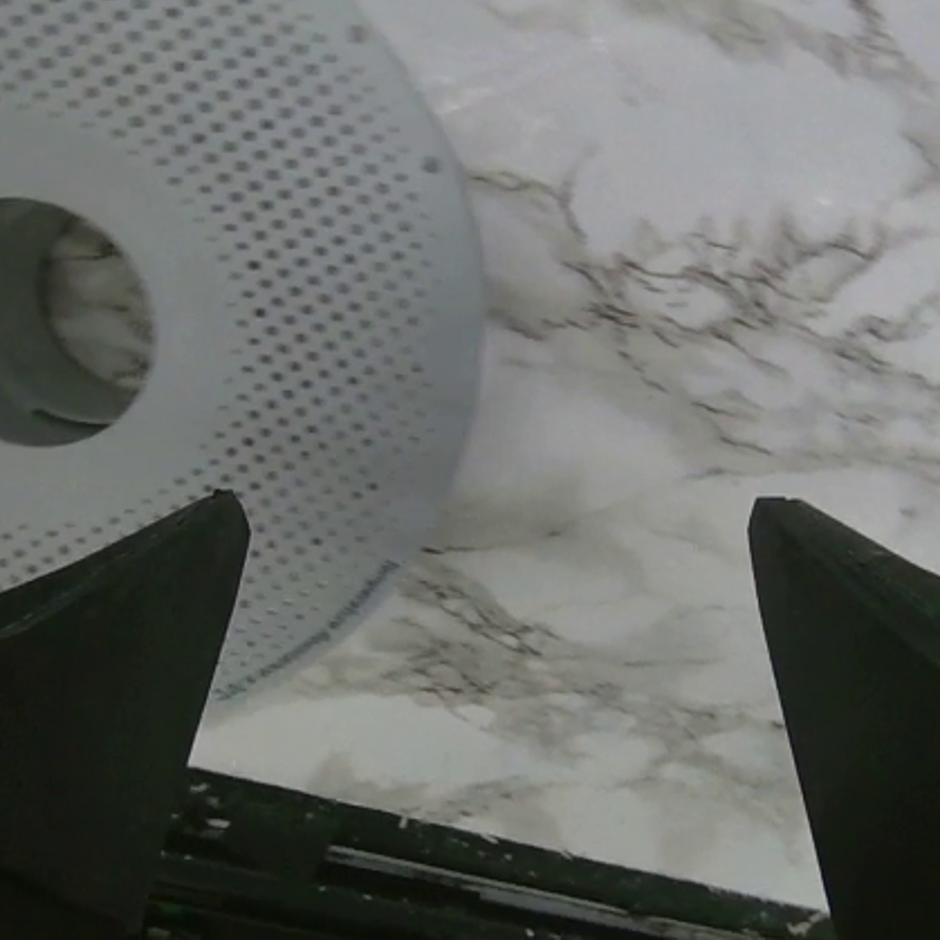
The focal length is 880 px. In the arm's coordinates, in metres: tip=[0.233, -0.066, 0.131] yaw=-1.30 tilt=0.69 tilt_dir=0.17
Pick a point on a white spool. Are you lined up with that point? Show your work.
White spool: pixel (88, 41)
Where the gripper would land if lowered vertically: (486, 400)
Gap right in the picture ≈ -0.083 m
Gap up in the picture ≈ 0.087 m
Picture right, in the arm's axes = (cos(yaw), sin(yaw)) = (cos(-1.30), sin(-1.30)) = (0.267, -0.964)
Picture up, in the arm's axes = (-sin(yaw), cos(yaw)) = (0.964, 0.267)
Move = gap right × picture right + gap up × picture up = -0.083 × (0.267, -0.964) + 0.087 × (0.964, 0.267) = (0.062, 0.103) m
Target = tip + move = (0.233, -0.066) + (0.062, 0.103) = (0.295, 0.037) m
Distance to move = √(0.062² + 0.103²) = 0.120 m
Lined up (within 0.02 m)? 0.120 ≥ 0.02, so no
